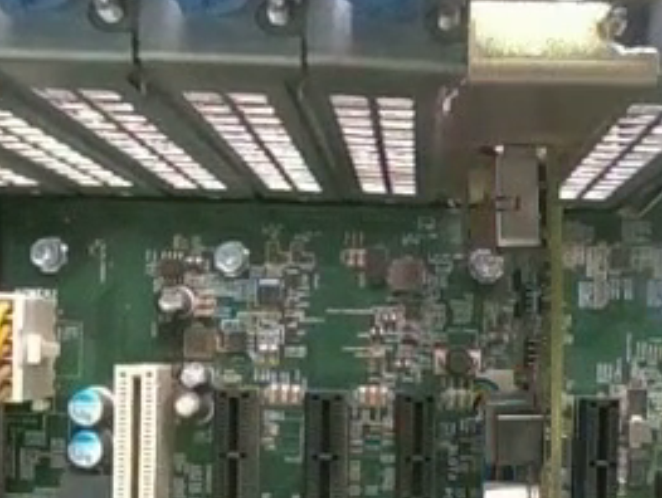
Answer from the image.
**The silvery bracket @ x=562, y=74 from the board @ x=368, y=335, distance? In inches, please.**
Roughly 4.6 in.

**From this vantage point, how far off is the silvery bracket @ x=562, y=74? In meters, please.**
Roughly 0.121 m.

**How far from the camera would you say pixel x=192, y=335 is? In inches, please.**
Roughly 9.1 in.

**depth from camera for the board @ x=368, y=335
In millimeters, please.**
Roughly 228 mm.

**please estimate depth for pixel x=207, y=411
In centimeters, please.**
Roughly 22.7 cm.

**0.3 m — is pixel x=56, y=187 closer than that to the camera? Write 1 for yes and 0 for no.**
1

